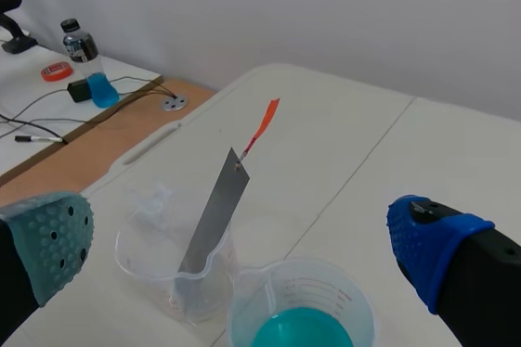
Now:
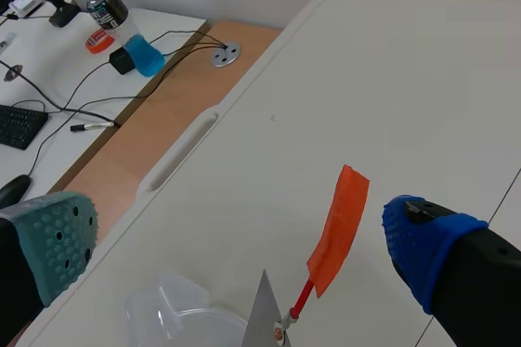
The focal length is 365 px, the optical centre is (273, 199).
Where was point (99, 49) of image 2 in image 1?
[55, 79]
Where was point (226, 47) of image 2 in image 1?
[175, 97]
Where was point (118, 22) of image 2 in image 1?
[88, 58]
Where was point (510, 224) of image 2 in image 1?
[353, 194]
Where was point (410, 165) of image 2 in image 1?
[304, 163]
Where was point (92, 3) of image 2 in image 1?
[69, 39]
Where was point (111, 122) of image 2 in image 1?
[60, 138]
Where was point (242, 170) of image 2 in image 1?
[196, 158]
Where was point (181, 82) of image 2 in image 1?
[132, 117]
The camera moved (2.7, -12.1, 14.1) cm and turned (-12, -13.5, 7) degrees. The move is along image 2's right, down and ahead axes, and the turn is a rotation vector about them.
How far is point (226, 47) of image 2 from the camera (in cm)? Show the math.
In image 1: (175, 97)
Lens distortion: small
With the camera's turn undone = (175, 97) rotated by (12, 13.5, -7) degrees = (242, 23)
Parallax in y = 23 - 47 = -24 px
Pixels from centre = 23 - 199 = -176 px
Depth = (focal length * move down - pixels from centre * move ahead) / parallax = (365 * (-12.1) - (-176) * 14.1) / (-24) = (-4416.5 - (-2481.6)) / (-24) = -1934.9 / (-24) = 80.6 cm
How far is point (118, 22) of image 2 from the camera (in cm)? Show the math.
In image 1: (88, 58)
Lens distortion: small
With the camera's turn undone = (88, 58) rotated by (12, 13.5, -7) degrees = (154, 0)
Parallax in x = 154 - 118 = 36 px
Pixels from centre = 154 - 273 = -119 px
Depth = (focal length * move right - pixels from centre * move ahead) / parallax = (365 * 2.7 - (-119) * 14.1) / 36 = (985.5 - (-1677.9)) / 36 = 2663.4 / 36 = 74.0 cm
